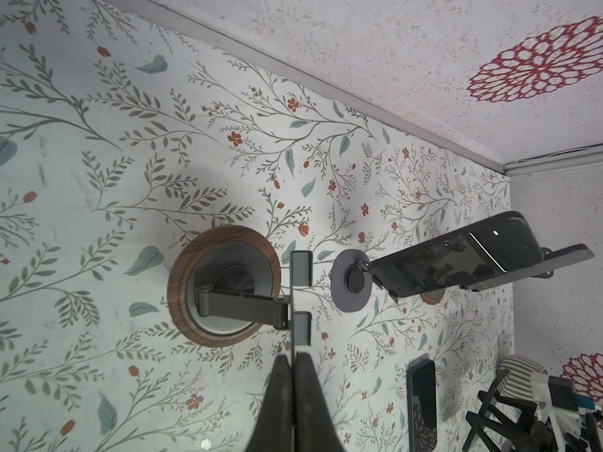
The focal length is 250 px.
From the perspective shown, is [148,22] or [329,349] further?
[329,349]

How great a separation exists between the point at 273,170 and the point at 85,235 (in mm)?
183

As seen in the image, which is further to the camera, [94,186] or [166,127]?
[166,127]

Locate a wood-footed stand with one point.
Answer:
[244, 303]

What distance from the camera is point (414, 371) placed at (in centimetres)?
42.6

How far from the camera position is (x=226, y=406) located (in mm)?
257

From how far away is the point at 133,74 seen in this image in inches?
8.62

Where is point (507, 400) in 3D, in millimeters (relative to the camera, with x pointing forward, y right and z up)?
(454, 359, -284)

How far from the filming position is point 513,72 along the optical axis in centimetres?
37.4

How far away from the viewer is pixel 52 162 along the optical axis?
187mm

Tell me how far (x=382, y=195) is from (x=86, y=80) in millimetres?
372

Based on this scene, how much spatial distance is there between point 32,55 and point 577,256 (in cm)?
59.3

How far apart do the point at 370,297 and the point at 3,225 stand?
15.42 inches

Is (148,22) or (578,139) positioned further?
(578,139)

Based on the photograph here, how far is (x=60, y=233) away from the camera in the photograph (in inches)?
7.44

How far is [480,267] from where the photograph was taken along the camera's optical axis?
0.255 metres

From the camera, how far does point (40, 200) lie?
183mm

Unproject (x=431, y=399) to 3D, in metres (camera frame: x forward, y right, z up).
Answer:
(0.454, 0.229, -0.285)
